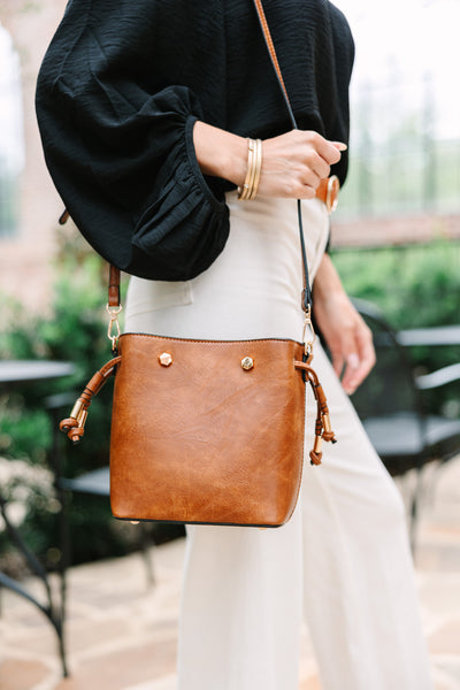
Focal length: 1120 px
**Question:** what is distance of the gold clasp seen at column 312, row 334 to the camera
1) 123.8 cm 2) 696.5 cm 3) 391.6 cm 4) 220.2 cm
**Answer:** 1)

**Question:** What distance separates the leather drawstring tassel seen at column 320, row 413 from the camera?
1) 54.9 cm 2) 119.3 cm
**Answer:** 2)

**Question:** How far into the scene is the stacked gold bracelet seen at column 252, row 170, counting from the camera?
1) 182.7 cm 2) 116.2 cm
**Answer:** 2)

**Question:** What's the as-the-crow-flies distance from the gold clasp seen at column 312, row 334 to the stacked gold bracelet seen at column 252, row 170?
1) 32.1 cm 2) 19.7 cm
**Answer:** 2)

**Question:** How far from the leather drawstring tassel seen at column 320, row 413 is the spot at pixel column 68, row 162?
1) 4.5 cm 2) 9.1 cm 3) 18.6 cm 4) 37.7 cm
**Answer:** 4)

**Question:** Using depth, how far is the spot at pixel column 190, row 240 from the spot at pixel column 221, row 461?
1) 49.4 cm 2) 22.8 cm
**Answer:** 2)

